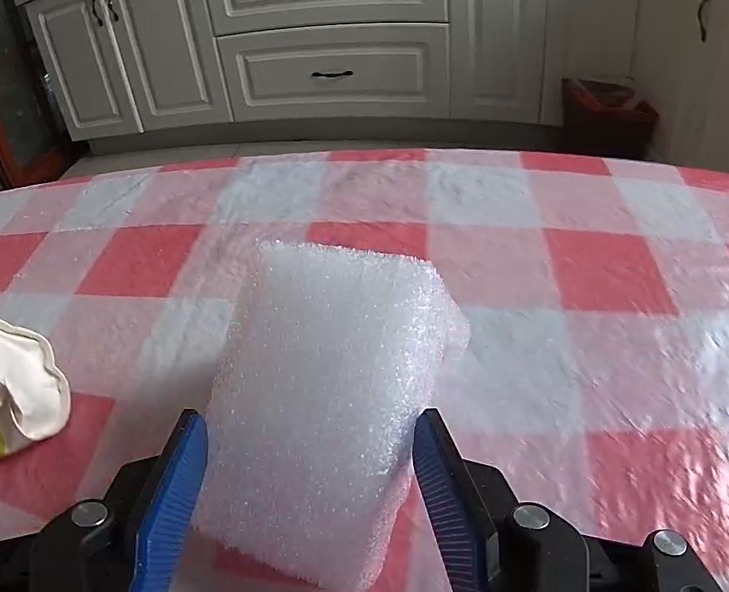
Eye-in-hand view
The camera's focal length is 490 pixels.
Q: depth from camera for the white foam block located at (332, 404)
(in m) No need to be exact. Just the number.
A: 0.11
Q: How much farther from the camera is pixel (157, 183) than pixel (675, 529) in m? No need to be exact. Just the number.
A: 0.16
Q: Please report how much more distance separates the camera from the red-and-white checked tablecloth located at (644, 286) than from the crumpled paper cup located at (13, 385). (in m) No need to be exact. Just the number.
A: 0.06
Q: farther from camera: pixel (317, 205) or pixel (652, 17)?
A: pixel (652, 17)
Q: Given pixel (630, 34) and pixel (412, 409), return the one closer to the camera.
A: pixel (412, 409)
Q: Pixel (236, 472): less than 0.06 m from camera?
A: No.
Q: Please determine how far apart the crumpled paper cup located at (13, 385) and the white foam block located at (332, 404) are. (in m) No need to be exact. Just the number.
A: 0.12
